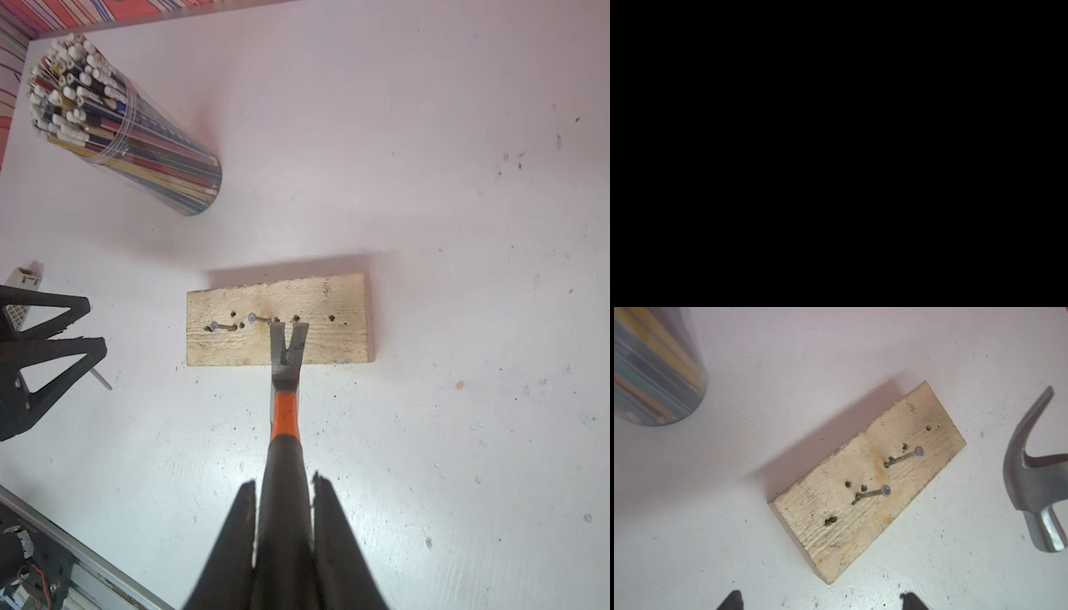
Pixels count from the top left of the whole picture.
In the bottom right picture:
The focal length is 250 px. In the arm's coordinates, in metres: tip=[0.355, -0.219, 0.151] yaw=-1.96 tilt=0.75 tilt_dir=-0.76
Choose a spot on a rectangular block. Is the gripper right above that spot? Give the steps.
Rectangular block: pixel (863, 525)
Where the gripper would land: (772, 560)
Gap right in the picture ≈ 0.072 m
Gap up in the picture ≈ 0.030 m
Picture right, in the arm's axes = (cos(yaw), sin(yaw)) = (cos(-1.96), sin(-1.96)) = (-0.379, -0.925)
Picture up, in the arm's axes = (-sin(yaw), cos(yaw)) = (0.925, -0.379)
Move = gap right * picture right + gap up * picture up = 0.072 * (-0.379, -0.925) + 0.030 * (0.925, -0.379) = (0.000, -0.078) m
Goal = tip + move = (0.355, -0.219) + (0.000, -0.078) = (0.355, -0.297) m
Distance to move = sqrt(0.000^2 + (-0.078)^2) = 0.078 m
Lined up (within 0.02 m)? 0.078 >= 0.02, so no
